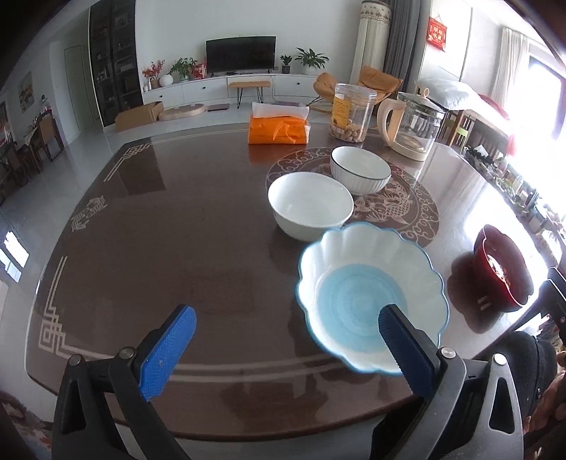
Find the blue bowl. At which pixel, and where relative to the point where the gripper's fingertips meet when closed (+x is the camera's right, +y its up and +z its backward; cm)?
(371,294), offset (10.4, -2.7, -11.6)

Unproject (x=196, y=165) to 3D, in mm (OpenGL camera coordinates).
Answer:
(-193, 167, -420)

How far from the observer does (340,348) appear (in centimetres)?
20.4

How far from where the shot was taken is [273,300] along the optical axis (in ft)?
0.803

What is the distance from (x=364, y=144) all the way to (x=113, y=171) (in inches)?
27.48

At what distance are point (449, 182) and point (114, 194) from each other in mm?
850

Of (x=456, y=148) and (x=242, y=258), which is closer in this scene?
(x=242, y=258)

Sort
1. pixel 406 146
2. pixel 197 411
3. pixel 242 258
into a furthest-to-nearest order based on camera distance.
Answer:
1. pixel 406 146
2. pixel 242 258
3. pixel 197 411

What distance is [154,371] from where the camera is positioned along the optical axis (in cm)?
6.2

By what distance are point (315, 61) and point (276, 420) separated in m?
3.125

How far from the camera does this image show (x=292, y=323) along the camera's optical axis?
0.229 m

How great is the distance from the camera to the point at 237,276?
0.859ft

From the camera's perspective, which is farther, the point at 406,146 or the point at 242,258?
the point at 406,146

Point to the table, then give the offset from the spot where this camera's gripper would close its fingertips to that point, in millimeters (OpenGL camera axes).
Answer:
(177, 230), offset (-166, 55, -172)

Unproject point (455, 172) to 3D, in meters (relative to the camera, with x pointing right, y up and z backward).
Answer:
(0.562, 0.236, -0.536)

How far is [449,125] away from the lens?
1.501 m

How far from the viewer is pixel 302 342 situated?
0.215 metres

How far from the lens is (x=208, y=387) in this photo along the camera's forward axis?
175mm

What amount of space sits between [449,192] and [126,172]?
82.3 centimetres
